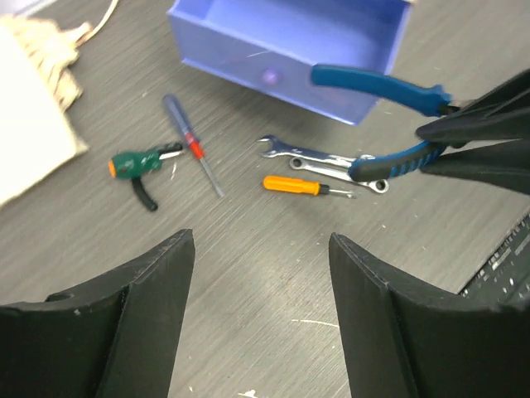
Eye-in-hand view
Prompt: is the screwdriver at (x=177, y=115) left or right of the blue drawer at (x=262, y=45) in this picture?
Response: left

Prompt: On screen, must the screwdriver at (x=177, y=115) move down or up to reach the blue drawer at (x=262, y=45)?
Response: up

